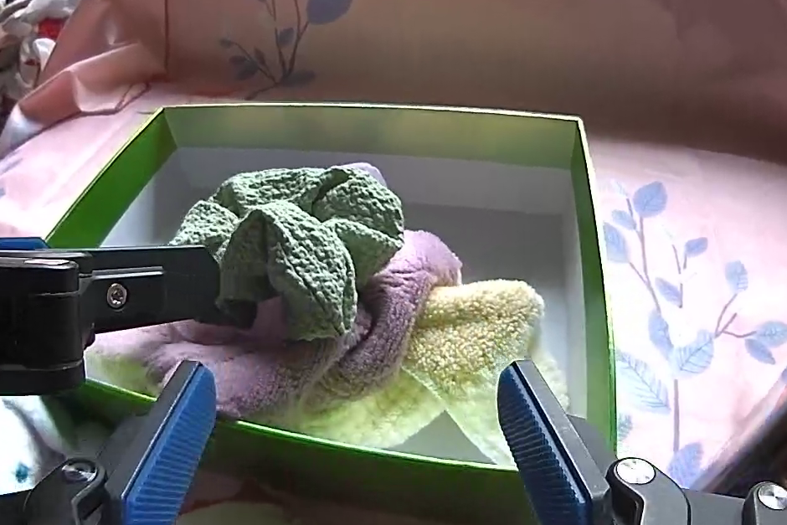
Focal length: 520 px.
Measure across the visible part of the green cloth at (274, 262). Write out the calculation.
Physical size ≈ 7.2 cm
Opposite edges: (238, 323), (330, 168)
Size in the image = sqrt((330 - 238)^2 + (323 - 168)^2) = 180 px
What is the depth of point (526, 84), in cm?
41.8
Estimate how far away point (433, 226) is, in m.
0.314
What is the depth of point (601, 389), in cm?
15.8
